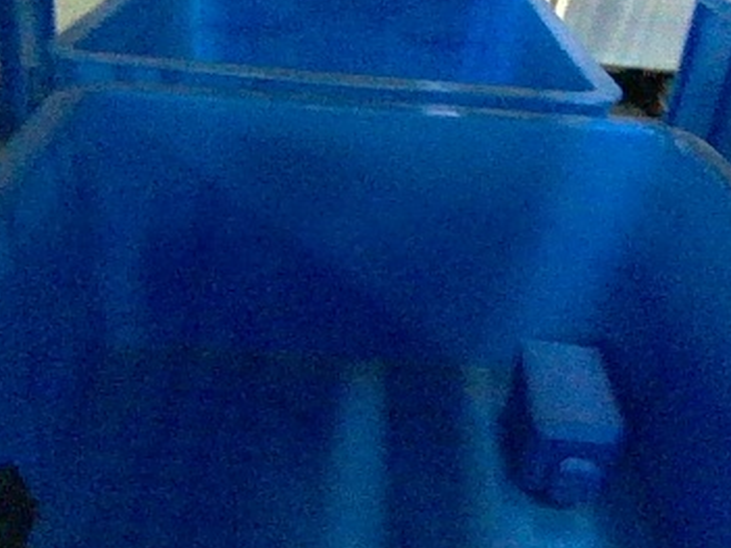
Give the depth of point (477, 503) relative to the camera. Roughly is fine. approx. 16 inches
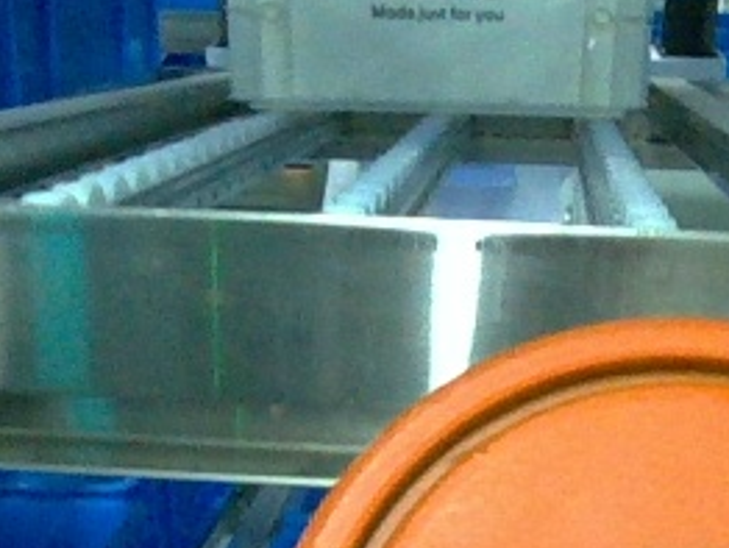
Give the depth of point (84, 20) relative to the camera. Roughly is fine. approx. 44 inches
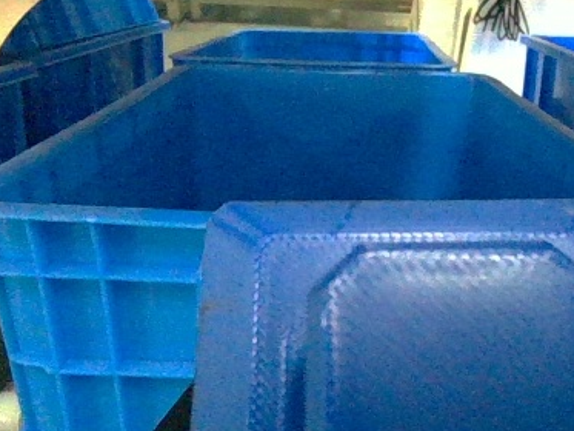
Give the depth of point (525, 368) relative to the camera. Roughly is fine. approx. 2 inches
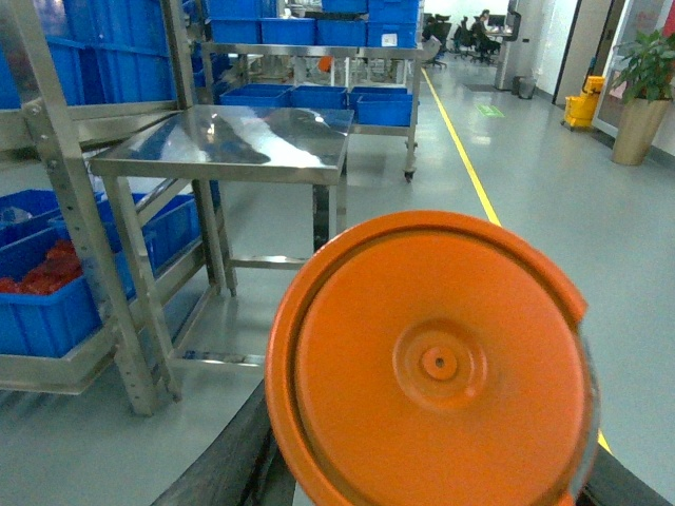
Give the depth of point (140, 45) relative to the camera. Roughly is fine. approx. 48 inches
